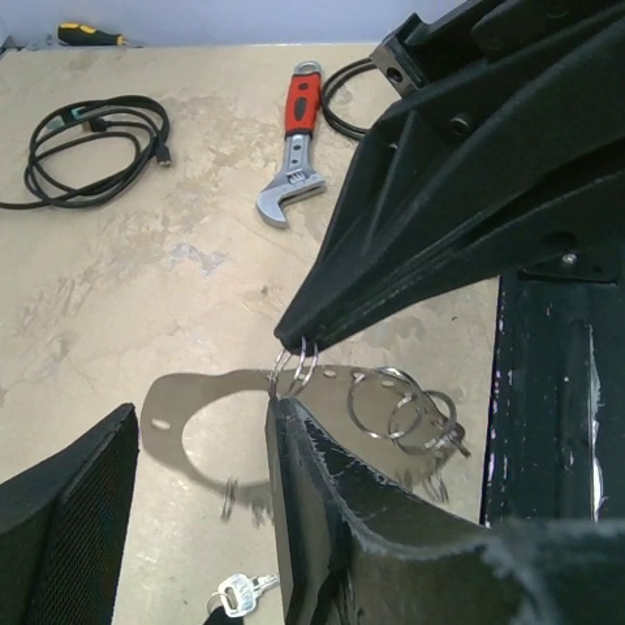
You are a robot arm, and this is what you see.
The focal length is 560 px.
Direction to move the gripper sideways, away from the red-handled wrench at <294, 185>: left.
The red-handled wrench at <294, 185> is the target; the vertical direction the key at <241, 589> needs to travel in the image is up.
In terms of distance from the viewer, the key at <241, 589> is, compared with the red-handled wrench at <294, 185>, closer.
